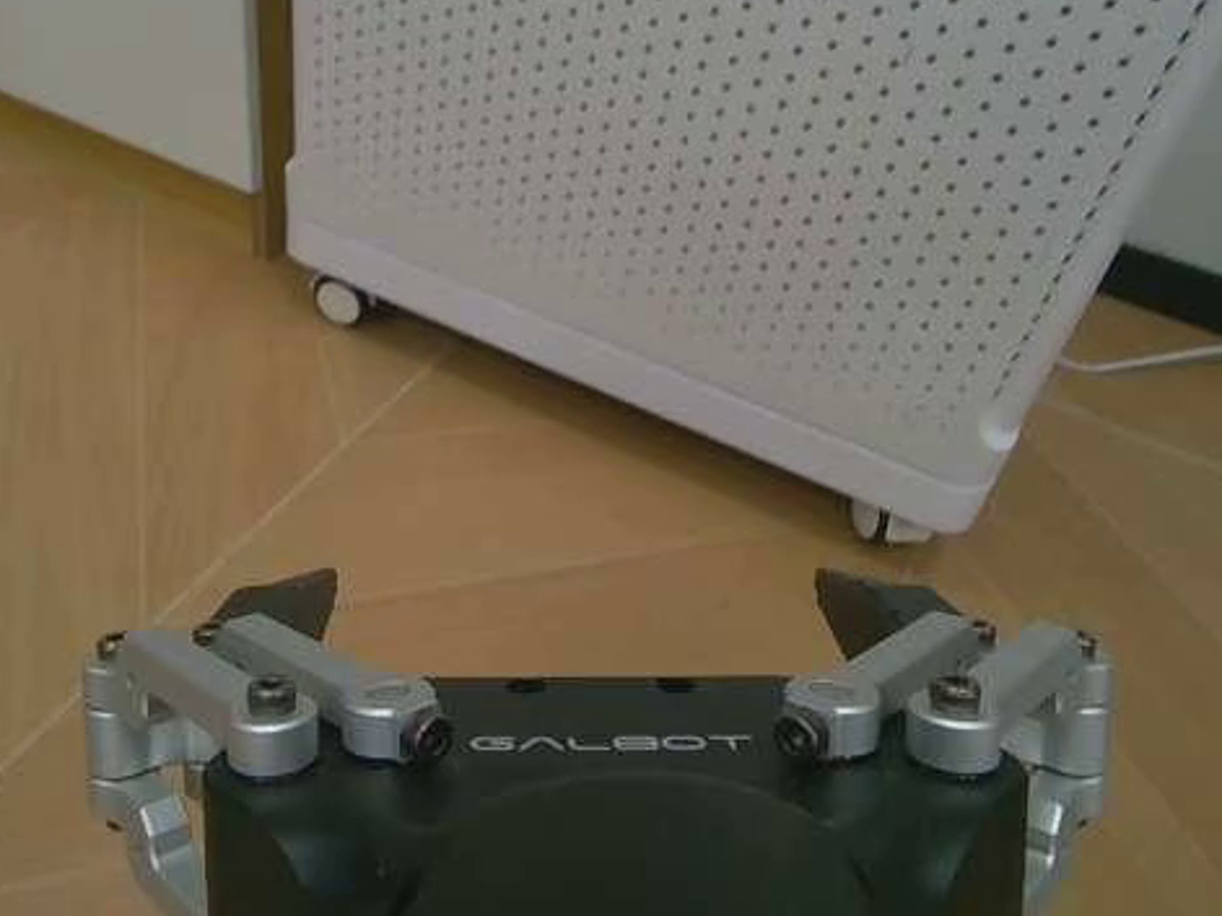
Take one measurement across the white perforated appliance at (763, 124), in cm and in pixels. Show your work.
Real size ≈ 56.6 cm
Edge pixels: (297, 124), (1179, 124)
Size in the image = 1179 − 297 = 882 px
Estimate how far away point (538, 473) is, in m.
0.766
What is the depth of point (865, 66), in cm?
55.2
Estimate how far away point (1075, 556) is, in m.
0.764
